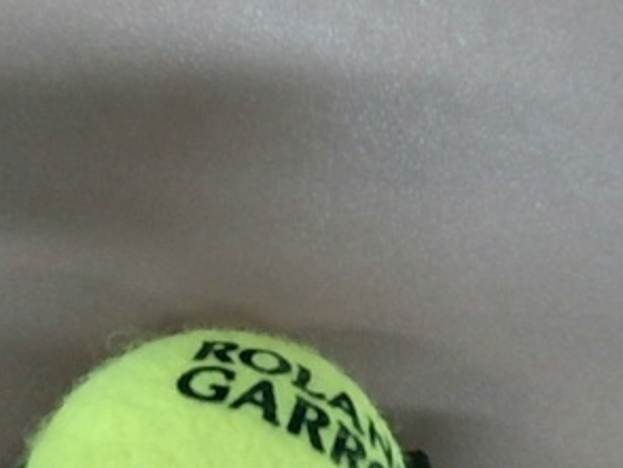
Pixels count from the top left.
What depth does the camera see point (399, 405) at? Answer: 16.5cm
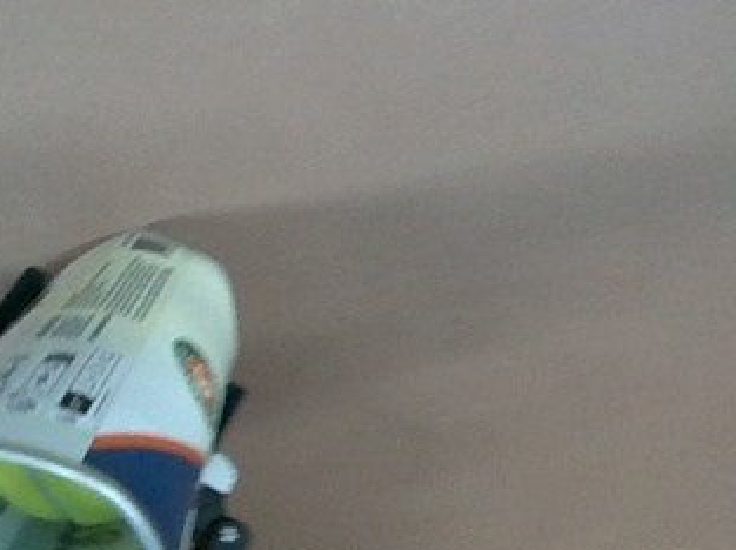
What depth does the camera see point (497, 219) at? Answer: 39.1cm
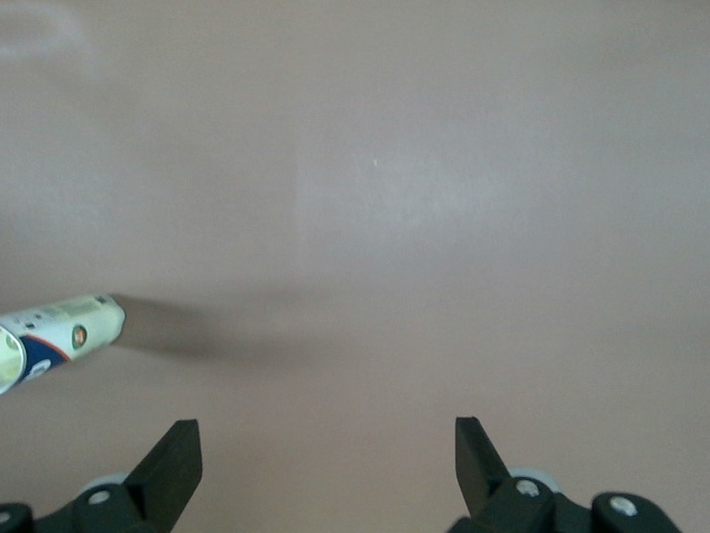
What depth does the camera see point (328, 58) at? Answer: 59.8cm
